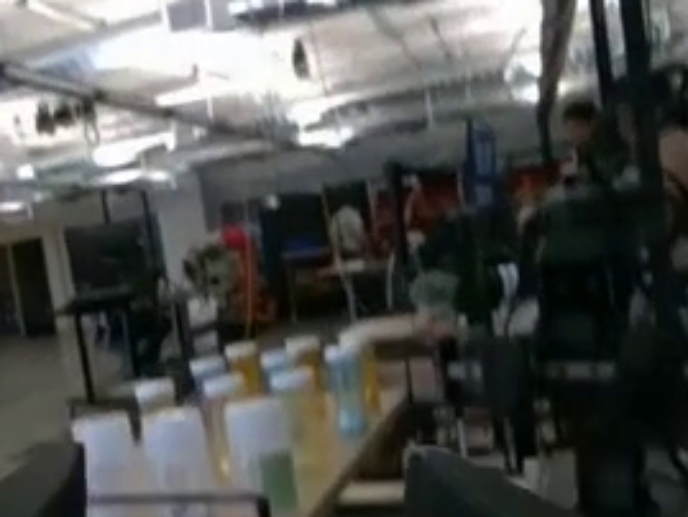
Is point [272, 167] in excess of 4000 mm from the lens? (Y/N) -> Y
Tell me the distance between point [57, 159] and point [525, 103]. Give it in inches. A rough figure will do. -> 111 in
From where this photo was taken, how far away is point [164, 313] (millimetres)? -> 5196 mm
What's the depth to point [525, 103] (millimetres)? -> 5312 mm
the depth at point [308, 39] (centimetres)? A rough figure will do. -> 511 cm
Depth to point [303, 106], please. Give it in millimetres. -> 5170 mm
